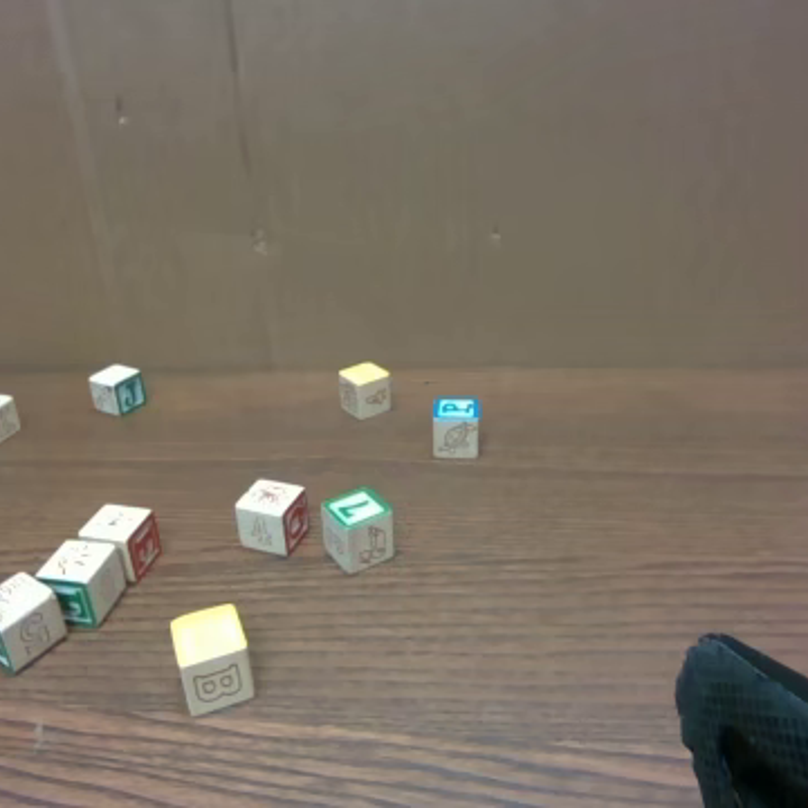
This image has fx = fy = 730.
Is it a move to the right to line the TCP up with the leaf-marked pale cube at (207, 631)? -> No
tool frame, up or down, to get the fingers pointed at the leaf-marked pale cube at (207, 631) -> Down.
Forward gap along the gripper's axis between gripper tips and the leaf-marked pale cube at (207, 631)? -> 6.9 inches.
